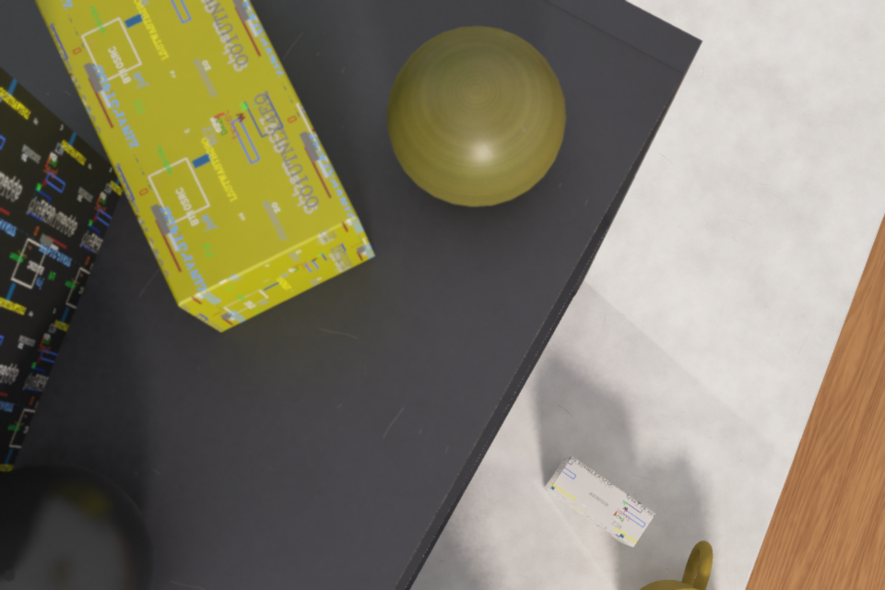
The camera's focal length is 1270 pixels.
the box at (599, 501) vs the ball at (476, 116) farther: The box
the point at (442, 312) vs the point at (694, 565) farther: The point at (694, 565)
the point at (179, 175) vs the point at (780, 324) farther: The point at (780, 324)
